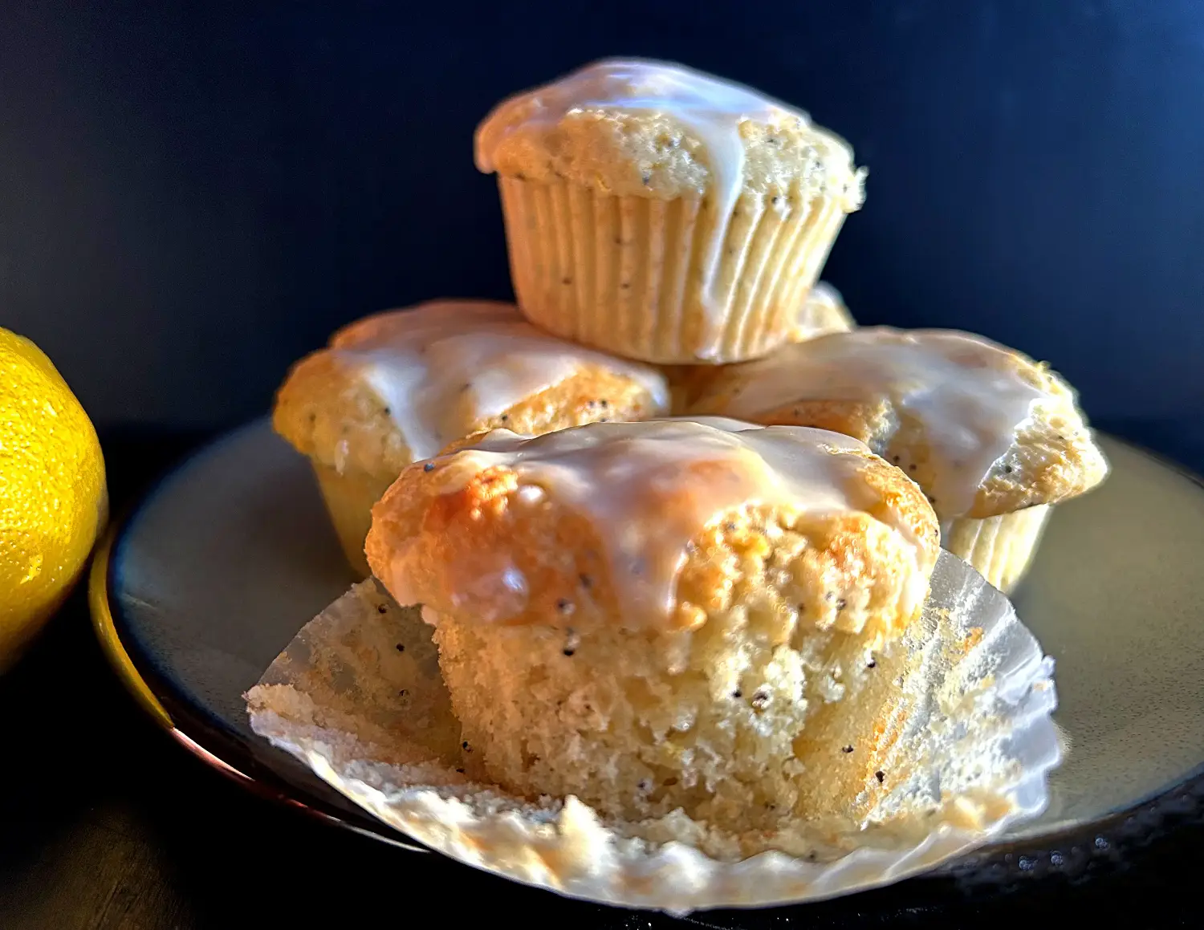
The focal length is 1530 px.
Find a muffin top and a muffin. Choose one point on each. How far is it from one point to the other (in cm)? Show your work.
Muffin top: at (655, 529), depth ≈ 19.2 cm
Muffin: at (666, 611), depth ≈ 18.9 cm
Difference across the image ≈ 1.0 cm
Depth difference = 19.2 - 18.9 = 0.3 cm
Total distance = sqrt(difference across the image^2 + depth difference^2) = sqrt(1.0^2 + 0.3^2) = 1.0 cm
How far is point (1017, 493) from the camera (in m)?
0.257
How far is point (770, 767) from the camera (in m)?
0.202
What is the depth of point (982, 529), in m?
0.267
